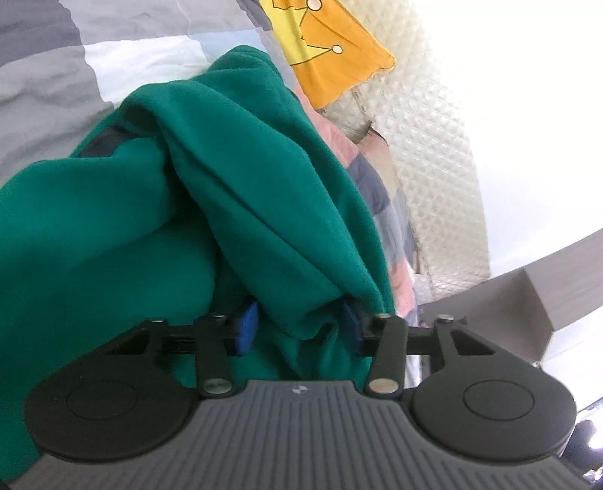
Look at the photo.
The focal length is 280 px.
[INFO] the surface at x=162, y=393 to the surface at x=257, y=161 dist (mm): 90
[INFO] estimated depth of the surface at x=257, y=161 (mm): 111
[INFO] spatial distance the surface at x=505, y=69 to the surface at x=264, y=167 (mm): 1278
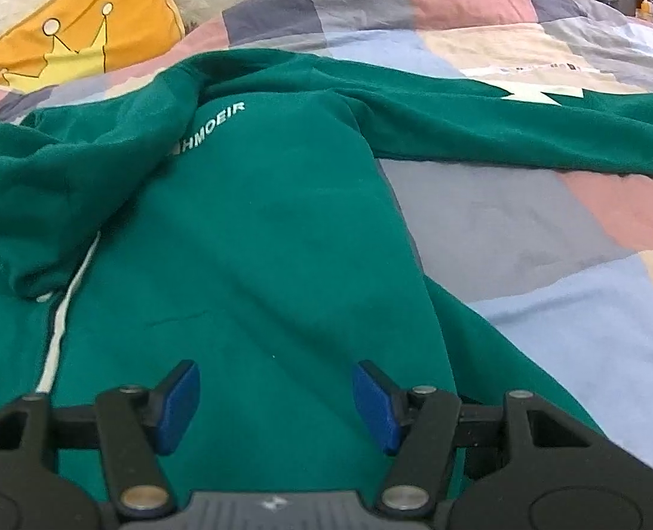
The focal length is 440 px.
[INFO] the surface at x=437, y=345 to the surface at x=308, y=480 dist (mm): 81
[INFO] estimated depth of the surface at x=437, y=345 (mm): 183
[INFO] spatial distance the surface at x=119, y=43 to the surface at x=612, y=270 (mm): 959
